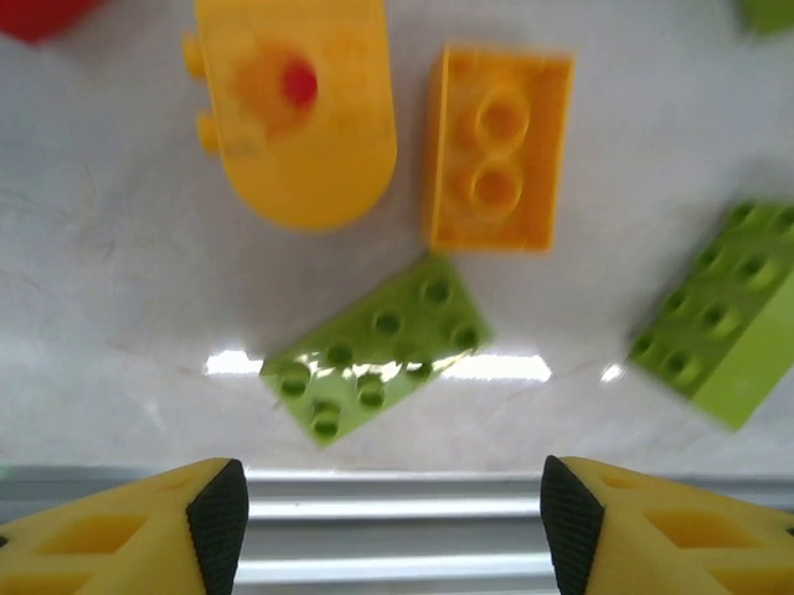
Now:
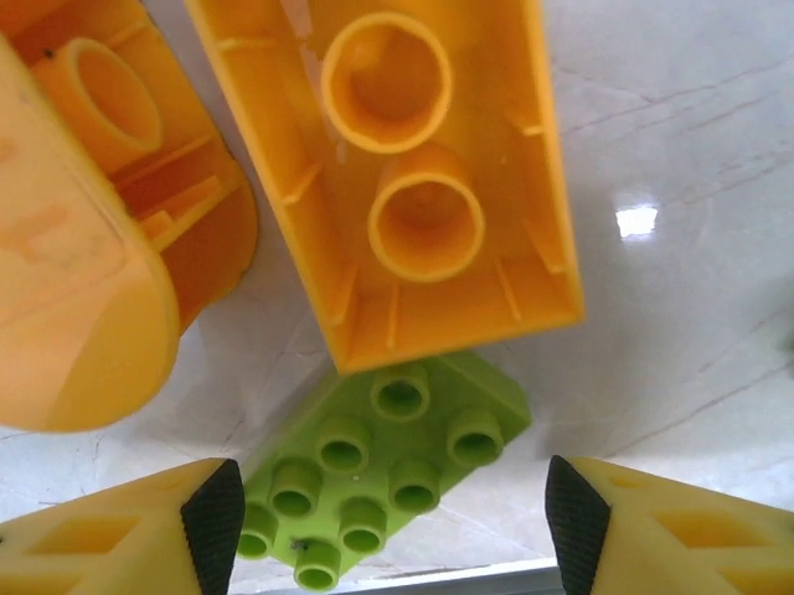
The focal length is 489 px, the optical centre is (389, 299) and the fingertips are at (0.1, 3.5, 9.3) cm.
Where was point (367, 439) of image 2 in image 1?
[405, 320]
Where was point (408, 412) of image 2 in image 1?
[436, 306]
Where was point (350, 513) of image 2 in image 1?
[366, 383]
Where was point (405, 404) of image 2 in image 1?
[436, 300]
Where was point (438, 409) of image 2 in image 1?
[451, 310]
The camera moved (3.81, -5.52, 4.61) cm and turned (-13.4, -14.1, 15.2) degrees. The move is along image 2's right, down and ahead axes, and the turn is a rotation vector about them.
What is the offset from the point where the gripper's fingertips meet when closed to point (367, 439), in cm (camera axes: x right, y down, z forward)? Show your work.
Same point in image 1: (405, 320)
Lens distortion: small
Corrected for the turn = (405, 320) rotated by (13.4, 14.1, -15.2) degrees = (519, 182)
Shift in y = 182 − 439 = -257 px
Pixels from centre = 182 − 299 = -117 px
Depth = (focal length × move down − pixels from centre × move ahead) ÷ shift = (489 × (-5.52) − (-117) × 4.61) ÷ (-257) = (-2699.28 − (-539.37)) ÷ (-257) = -2159.91 ÷ (-257) = 8.4 cm
Right of the camera = (x − centre x) × depth ÷ focal length = (367 − 389) × 8.4 ÷ 489 = -0.4 cm
Down from the camera = (y − centre y) × depth ÷ focal length = (439 − 299) × 8.4 ÷ 489 = 2.4 cm
From the fingertips = (right, down, depth) − fingertips = (-0.4, 2.4, 8.4) − (0.1, 3.5, 9.3) = (-0.5, -1.1, -0.9) cm
Between the fingers? maybe
